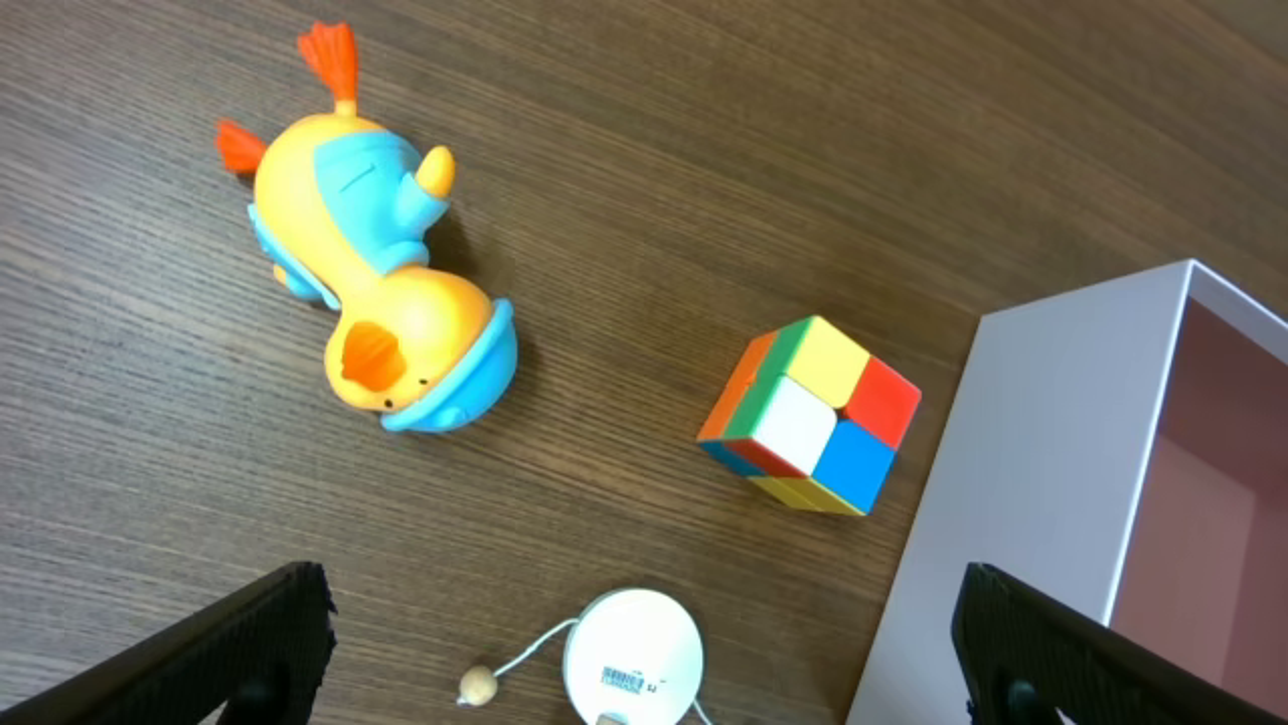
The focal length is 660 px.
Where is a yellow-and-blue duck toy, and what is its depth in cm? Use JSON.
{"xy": [351, 194], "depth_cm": 18.5}
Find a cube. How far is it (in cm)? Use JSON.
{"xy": [808, 423], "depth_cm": 21.5}
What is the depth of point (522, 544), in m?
0.231
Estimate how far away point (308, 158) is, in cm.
18.4
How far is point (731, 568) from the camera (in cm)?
25.2
